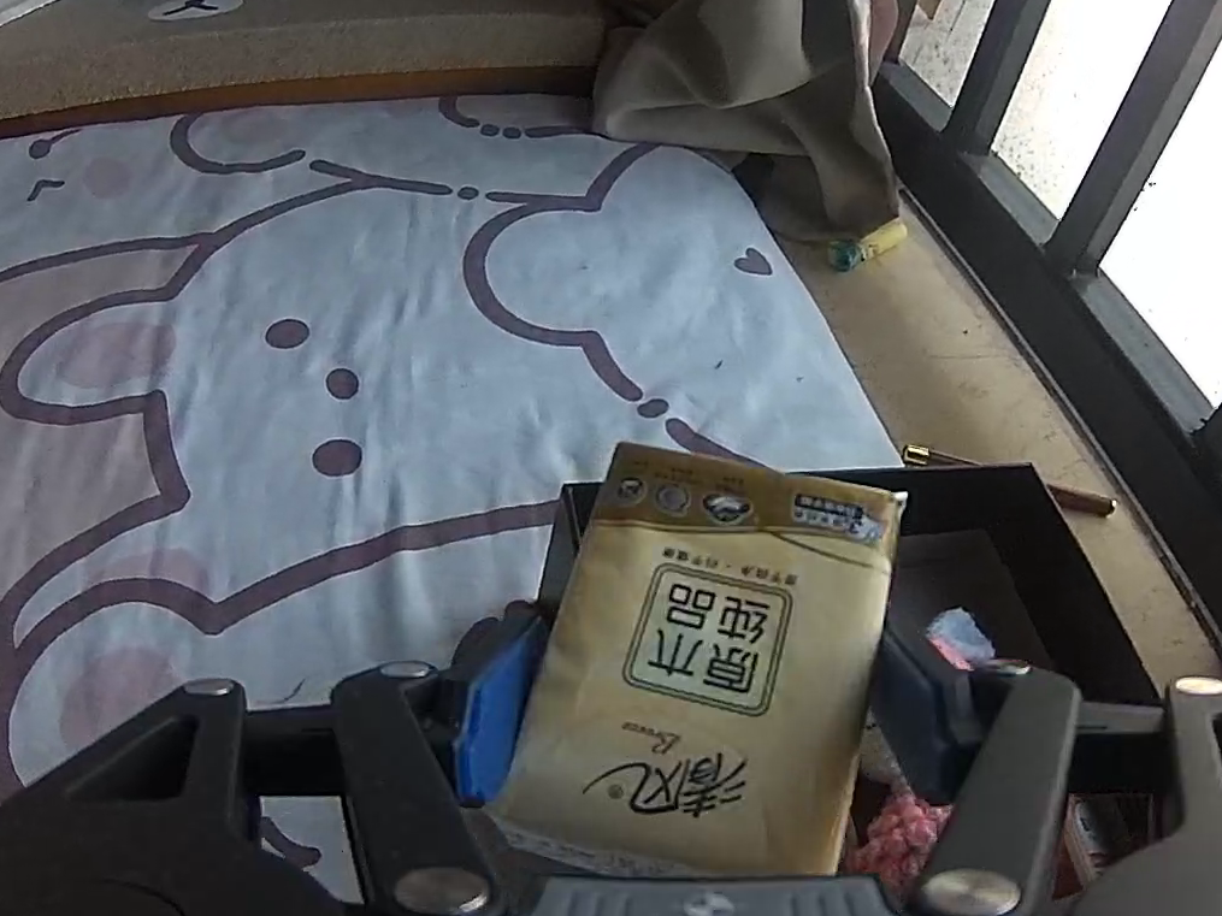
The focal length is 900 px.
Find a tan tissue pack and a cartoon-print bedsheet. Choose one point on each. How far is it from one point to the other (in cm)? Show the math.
Tan tissue pack: at (691, 730), depth ≈ 12.4 cm
Cartoon-print bedsheet: at (108, 414), depth ≈ 33.3 cm
Difference across the image ≈ 26.5 cm
Depth difference = 33.3 − 12.4 = 20.9 cm
Distance = √(difference across the image² + depth difference²) = √(26.5² + 20.9²) = 33.7 cm
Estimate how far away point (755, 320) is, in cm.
48.0
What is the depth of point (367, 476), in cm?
34.8
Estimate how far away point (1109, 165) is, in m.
0.44
